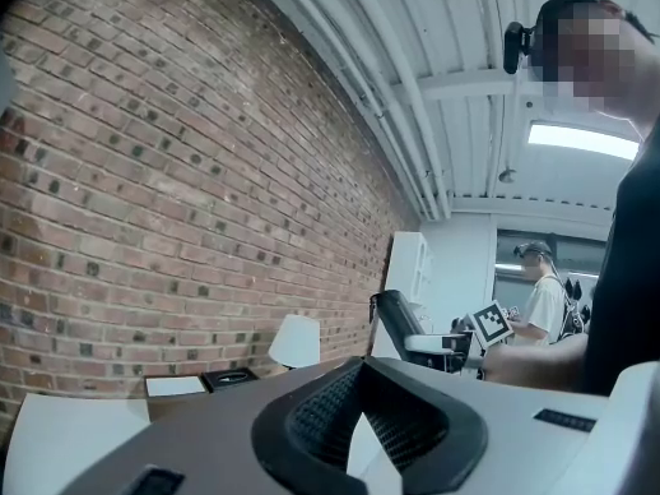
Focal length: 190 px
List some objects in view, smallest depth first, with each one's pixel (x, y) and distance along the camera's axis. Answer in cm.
black office chair: [447, 352], 28.5 cm
white lamp: [296, 343], 70.6 cm
white cabinet: [410, 262], 175.5 cm

